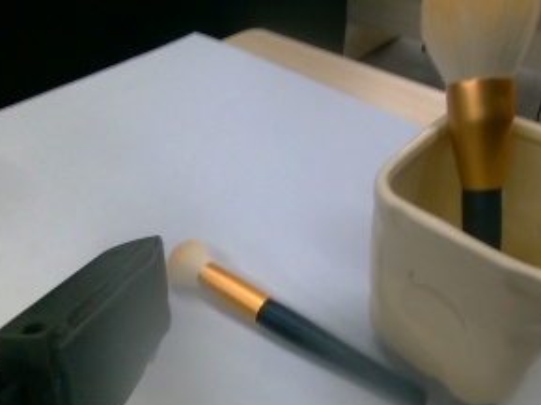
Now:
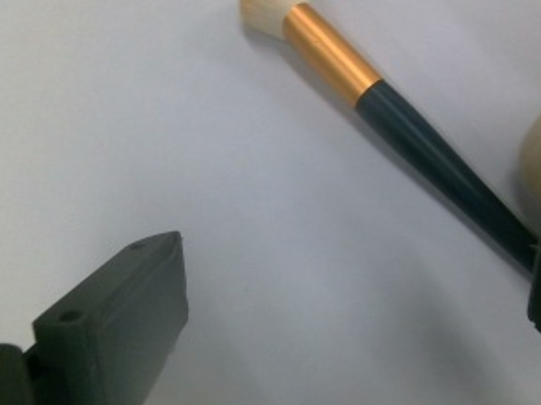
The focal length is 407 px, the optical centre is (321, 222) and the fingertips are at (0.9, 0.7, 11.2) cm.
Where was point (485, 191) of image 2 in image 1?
[360, 355]
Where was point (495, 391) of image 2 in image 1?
out of view
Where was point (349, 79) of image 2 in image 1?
[248, 303]
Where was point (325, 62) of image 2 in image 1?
[230, 296]
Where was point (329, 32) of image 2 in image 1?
[229, 277]
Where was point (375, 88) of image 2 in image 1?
[267, 304]
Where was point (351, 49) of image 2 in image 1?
[245, 284]
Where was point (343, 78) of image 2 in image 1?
[243, 303]
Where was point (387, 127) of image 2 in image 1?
[280, 328]
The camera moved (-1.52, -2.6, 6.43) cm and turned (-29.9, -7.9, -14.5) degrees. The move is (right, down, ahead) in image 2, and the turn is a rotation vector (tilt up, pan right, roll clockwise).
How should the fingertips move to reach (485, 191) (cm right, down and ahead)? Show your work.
In image 1: (360, 355)
Lens distortion: small
Corrected for the turn = (360, 355) rotated by (29.9, 7.9, 14.5) degrees = (409, 152)
Shift in x = 409 - 485 = -76 px
Pixels from centre = 409 - 321 = 88 px
Depth = (focal length * move right - pixels from centre * move ahead) / shift = (407 * (-1.52) - 88 * 6.43) / (-76) = (-618.64 - 565.84) / (-76) = -1184.48 / (-76) = 15.6 cm
Right of the camera = (x - centre x) * depth / focal length = (485 - 321) * 15.6 / 407 = 6.3 cm
Down from the camera = (y - centre y) * depth / focal length = (191 - 222) * 15.6 / 407 = -1.2 cm
From the fingertips = (right, down, depth) - fingertips = (6.3, -1.2, 15.6) - (0.9, 0.7, 11.2) = (5.4, -1.9, 4.4) cm
Would the fingertips close on that exact spot? no
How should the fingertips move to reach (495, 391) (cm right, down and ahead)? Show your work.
In image 1: out of view, so can't triangulate
Depth by eye ≈ 14.0 cm
Right of the camera = (x - centre x) * depth / focal length = (495 - 321) * 14.0 / 407 = 6.0 cm
Down from the camera = (y - centre y) * depth / focal length = (391 - 222) * 14.0 / 407 = 5.8 cm
From the fingertips = (right, down, depth) - fingertips = (6.0, 5.8, 14.0) - (0.9, 0.7, 11.2) = (5.1, 5.1, 2.8) cm
Would the fingertips close on that exact spot? no
